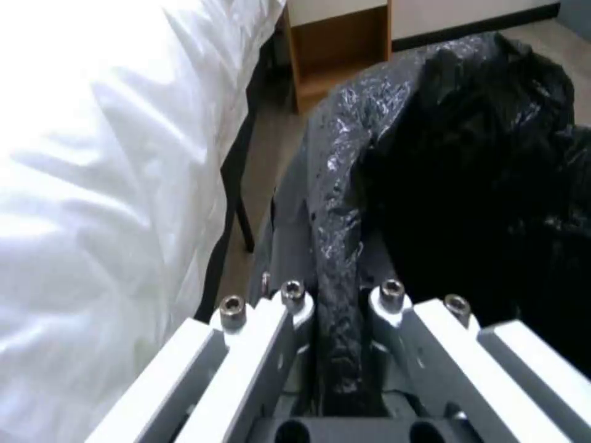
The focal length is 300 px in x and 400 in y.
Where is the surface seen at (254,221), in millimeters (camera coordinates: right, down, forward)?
(-124, 6, 959)

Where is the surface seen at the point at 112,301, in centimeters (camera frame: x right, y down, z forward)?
(-13.9, 4.8, 22.9)

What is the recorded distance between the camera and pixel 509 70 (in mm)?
151

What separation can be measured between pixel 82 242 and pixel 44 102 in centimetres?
7.9

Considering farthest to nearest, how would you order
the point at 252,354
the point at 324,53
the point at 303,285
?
1. the point at 324,53
2. the point at 303,285
3. the point at 252,354

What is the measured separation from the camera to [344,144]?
11.0 cm

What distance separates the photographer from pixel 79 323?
0.656ft

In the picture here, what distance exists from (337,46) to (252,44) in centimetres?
83.5

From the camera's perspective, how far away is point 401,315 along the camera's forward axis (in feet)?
0.287

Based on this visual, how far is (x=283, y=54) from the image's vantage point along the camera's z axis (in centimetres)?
159.3

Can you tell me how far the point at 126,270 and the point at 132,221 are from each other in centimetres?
3.2

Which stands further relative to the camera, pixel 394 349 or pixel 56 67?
pixel 56 67

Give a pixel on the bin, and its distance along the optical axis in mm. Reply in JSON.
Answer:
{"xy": [468, 172], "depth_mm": 168}

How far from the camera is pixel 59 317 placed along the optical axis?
7.38 inches

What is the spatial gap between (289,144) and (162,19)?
2.826 feet

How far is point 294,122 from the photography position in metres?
1.298

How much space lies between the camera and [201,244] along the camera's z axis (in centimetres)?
37.3

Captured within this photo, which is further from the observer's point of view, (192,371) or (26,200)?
(26,200)
